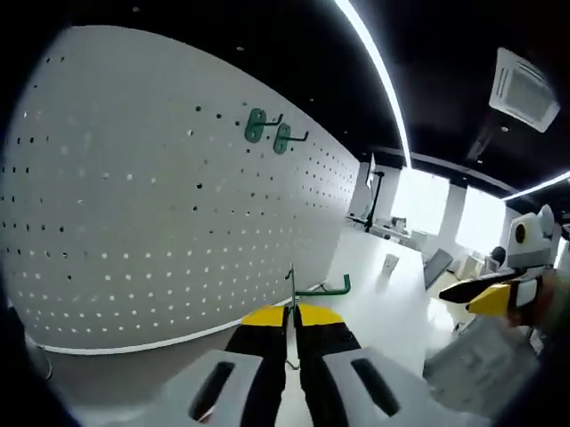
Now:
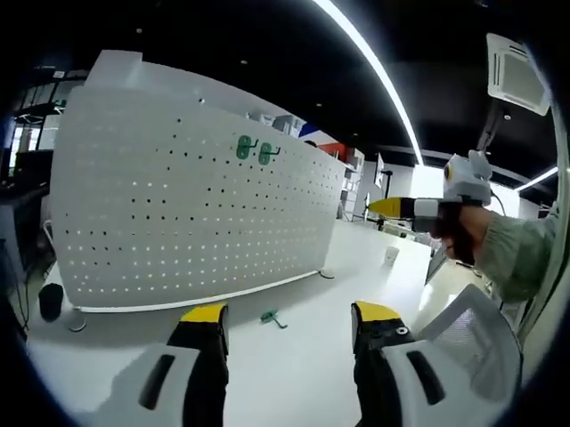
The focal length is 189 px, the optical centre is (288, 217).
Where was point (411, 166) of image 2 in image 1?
[398, 168]
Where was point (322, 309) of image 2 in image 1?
hidden
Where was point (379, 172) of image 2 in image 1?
[371, 172]
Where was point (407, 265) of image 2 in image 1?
[404, 272]
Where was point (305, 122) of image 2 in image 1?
hidden
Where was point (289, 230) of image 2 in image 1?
[299, 240]
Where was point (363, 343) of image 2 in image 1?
on the gripper
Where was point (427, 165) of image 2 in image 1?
[415, 168]
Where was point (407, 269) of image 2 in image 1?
[405, 278]
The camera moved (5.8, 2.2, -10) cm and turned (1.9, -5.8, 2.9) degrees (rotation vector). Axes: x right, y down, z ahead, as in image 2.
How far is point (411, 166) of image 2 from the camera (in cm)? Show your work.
Match in image 1: (398, 168)
Lens distortion: too large to triangulate
Estimated depth ~ 473.5 cm
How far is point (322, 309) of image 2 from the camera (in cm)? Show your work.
Match in image 1: hidden, so can't triangulate
Estimated depth ~ 40.3 cm
